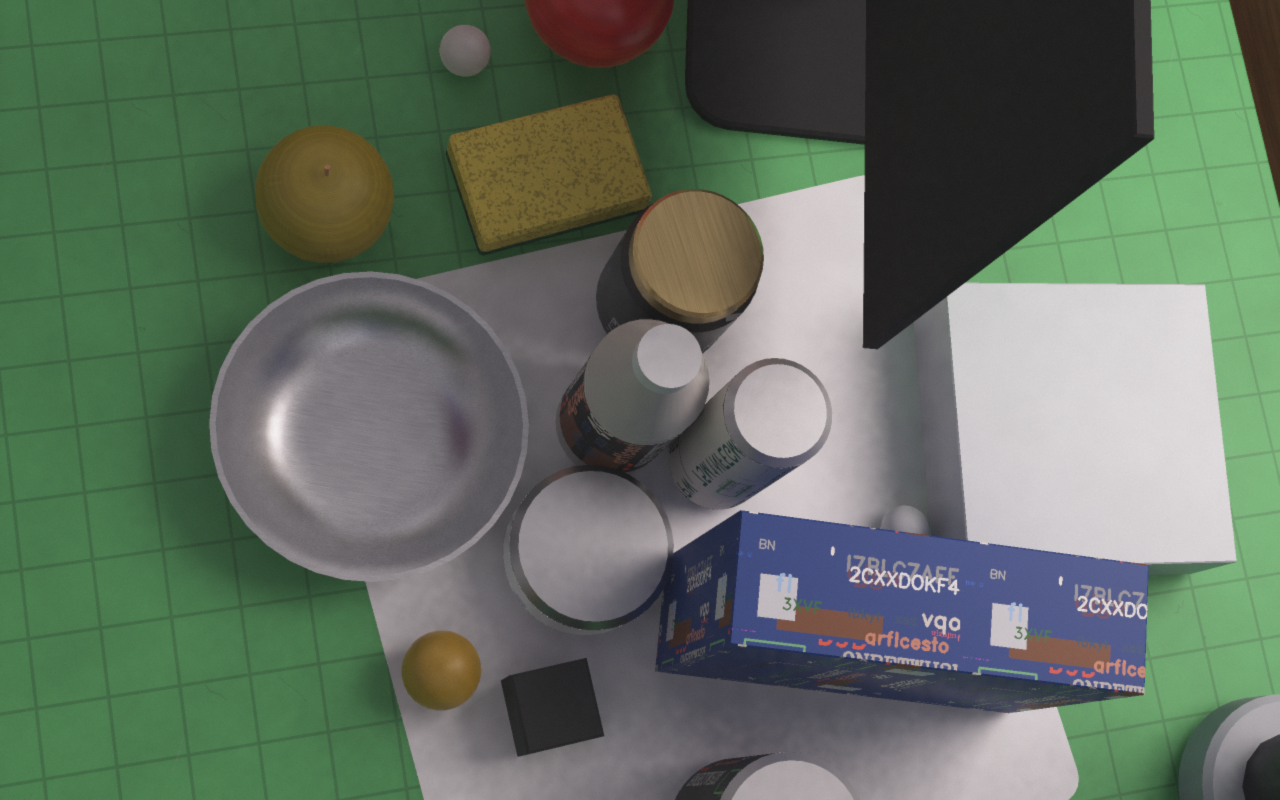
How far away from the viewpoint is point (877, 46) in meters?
0.96

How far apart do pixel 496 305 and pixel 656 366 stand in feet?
0.58

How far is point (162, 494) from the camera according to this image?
943mm

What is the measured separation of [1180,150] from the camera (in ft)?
3.61

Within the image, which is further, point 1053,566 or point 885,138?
point 885,138

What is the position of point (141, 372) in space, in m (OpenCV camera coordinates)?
(-0.256, -0.014, 0.954)

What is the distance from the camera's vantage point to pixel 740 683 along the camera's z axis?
3.213 ft

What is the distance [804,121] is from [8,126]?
42.8cm

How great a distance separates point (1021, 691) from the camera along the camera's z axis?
886 millimetres

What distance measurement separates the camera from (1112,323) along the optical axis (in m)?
1.01

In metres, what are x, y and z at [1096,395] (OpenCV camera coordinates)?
(0.245, -0.002, 0.996)

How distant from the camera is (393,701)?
94.3 centimetres

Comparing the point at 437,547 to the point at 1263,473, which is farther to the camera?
the point at 1263,473

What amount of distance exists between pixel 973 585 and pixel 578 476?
21.7 centimetres

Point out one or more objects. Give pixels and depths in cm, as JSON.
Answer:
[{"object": "box", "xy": [902, 616], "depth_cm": 83.3}]

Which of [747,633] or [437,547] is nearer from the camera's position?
[747,633]

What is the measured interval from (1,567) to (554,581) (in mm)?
274

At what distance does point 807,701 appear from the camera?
984mm
